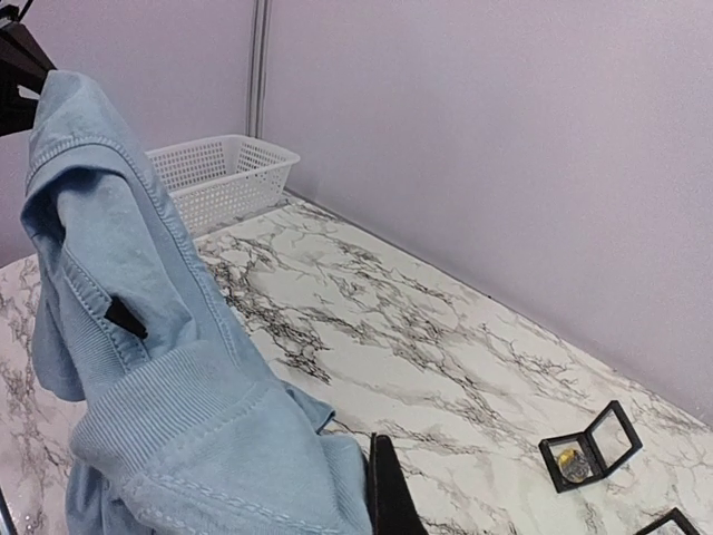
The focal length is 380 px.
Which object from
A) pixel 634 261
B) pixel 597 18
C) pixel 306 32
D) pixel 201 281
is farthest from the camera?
pixel 306 32

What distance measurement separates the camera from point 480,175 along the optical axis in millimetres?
576

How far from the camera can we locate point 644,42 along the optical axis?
1.097 ft

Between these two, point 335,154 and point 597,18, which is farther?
point 335,154

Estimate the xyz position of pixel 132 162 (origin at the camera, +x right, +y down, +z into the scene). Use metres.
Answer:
(-0.097, -0.046, 0.150)

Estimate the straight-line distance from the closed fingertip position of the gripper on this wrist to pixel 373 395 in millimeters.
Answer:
348

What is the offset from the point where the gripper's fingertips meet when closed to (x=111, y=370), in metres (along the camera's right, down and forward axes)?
(-0.086, -0.014, 0.023)

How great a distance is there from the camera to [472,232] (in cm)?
62.1

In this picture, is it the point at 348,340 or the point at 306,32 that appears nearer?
the point at 348,340

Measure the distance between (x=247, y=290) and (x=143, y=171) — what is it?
412 millimetres

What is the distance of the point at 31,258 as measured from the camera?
0.535 meters

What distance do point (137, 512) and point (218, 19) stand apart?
892mm

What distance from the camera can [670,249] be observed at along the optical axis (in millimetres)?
403

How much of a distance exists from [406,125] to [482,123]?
0.144 m

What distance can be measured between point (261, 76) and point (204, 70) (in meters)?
0.145

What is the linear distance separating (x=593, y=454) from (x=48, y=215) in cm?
55.1

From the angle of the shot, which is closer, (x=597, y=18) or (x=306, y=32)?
(x=597, y=18)

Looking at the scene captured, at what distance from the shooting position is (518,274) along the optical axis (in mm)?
586

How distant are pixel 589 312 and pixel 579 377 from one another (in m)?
0.107

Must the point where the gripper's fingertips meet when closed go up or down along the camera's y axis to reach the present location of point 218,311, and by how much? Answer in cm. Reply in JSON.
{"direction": "up", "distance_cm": 3.2}

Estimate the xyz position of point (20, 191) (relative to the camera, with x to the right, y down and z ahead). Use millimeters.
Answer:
(-615, -137, 531)

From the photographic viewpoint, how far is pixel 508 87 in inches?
19.39

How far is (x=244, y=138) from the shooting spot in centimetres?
85.5

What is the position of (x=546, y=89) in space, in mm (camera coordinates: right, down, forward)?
(282, -247, 456)

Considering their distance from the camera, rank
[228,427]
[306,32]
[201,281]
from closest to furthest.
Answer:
[228,427]
[201,281]
[306,32]

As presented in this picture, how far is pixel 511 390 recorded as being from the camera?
450mm

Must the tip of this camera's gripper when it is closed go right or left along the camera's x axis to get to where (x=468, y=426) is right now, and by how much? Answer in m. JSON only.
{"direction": "right", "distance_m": 0.137}
